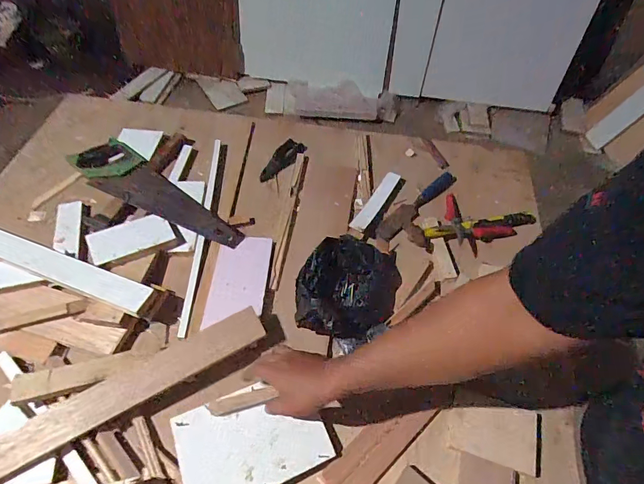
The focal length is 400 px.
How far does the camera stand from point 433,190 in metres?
0.878

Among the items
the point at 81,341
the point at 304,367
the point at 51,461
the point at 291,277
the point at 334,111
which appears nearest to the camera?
the point at 304,367

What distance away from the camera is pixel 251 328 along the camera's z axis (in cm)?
65.2

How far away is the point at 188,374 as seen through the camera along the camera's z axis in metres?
0.616

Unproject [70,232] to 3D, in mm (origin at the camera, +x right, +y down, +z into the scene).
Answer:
(-481, -17, 759)

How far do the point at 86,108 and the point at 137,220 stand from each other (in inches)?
15.93

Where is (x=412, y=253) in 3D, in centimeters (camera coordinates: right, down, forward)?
(18.2, 2.2, 79.5)

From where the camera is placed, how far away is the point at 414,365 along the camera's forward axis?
0.451m

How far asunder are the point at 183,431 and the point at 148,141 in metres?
0.643

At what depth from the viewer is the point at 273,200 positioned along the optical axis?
0.921 meters

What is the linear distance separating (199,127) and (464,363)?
2.849ft

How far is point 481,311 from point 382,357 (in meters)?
0.124

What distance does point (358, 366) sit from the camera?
1.552 ft

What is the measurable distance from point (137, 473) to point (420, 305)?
1.701 feet

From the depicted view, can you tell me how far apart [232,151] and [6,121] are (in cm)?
52.1

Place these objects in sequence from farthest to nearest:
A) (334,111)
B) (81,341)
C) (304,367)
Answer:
(334,111), (81,341), (304,367)

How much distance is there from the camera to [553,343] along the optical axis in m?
0.368

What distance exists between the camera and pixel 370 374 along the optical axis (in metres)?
0.470

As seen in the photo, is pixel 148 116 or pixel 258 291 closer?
pixel 258 291

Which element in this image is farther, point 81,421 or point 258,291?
point 258,291

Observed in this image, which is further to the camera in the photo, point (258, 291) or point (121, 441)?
point (258, 291)

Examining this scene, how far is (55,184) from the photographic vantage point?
828mm

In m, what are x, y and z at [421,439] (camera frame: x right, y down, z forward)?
(0.153, 0.304, 0.610)
